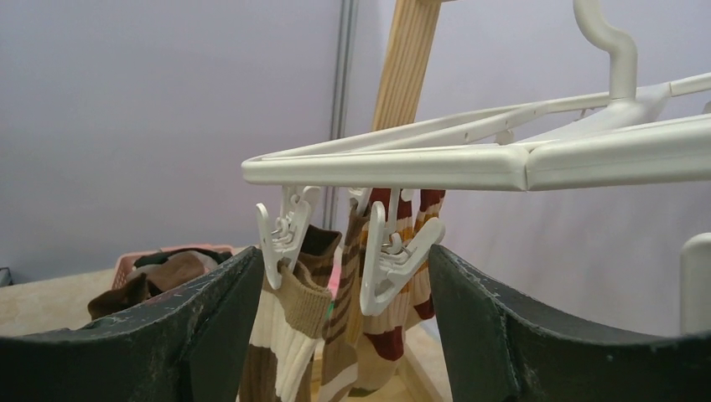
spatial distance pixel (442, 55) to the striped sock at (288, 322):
59.3 cm.
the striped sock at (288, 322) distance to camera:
21.0 cm.
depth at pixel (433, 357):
64.9 cm.
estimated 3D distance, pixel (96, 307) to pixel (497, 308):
61.1 cm.
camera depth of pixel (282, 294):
21.0 cm.
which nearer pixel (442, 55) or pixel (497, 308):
Pixel (497, 308).
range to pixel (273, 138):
90.9 cm.
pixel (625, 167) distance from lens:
9.0 cm.
